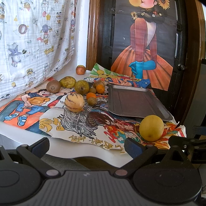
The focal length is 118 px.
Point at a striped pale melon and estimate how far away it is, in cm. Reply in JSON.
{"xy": [74, 102], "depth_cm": 28.9}
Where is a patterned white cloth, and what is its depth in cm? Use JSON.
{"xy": [7, 41], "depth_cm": 22.3}
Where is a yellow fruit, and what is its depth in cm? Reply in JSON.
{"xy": [151, 128], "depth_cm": 20.6}
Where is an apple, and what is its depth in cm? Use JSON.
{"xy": [80, 69], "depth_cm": 73.3}
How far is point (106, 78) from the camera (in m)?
0.626
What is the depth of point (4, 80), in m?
0.259
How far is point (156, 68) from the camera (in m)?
0.886
